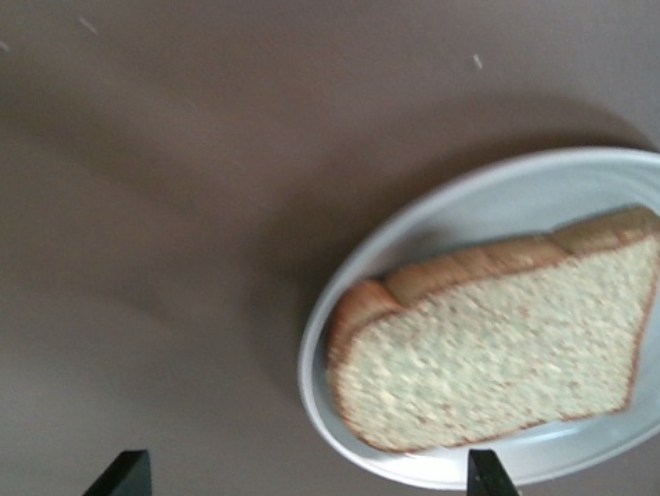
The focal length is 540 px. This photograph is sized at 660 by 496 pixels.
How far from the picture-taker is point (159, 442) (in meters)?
0.282

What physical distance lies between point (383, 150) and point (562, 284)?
0.088 meters

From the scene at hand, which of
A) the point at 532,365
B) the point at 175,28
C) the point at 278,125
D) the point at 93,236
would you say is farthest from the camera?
the point at 532,365

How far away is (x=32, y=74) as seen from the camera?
0.169m

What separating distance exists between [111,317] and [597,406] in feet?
0.753

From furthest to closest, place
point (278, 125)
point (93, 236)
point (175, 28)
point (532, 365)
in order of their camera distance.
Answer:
1. point (532, 365)
2. point (93, 236)
3. point (278, 125)
4. point (175, 28)

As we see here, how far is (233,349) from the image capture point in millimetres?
246

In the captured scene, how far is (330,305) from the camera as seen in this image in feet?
0.686

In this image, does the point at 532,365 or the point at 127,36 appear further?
the point at 532,365

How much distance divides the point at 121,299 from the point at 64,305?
0.023 meters

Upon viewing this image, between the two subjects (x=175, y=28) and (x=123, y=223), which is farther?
(x=123, y=223)

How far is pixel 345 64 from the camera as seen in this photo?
0.174m

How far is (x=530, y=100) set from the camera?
0.610 ft

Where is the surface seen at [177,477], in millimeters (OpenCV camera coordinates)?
(-86, 129, 301)

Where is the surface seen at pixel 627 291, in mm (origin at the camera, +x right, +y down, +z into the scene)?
(120, 18, 211)

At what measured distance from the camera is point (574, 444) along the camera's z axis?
0.281 m

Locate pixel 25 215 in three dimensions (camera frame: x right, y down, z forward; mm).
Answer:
(-111, -12, 197)

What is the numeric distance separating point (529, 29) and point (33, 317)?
8.65 inches

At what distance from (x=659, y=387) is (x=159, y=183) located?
25.3 cm

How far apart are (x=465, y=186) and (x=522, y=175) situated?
2.2 centimetres

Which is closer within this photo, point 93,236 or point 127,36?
point 127,36

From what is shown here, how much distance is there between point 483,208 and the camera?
0.202 metres

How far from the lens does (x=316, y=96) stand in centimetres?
18.0
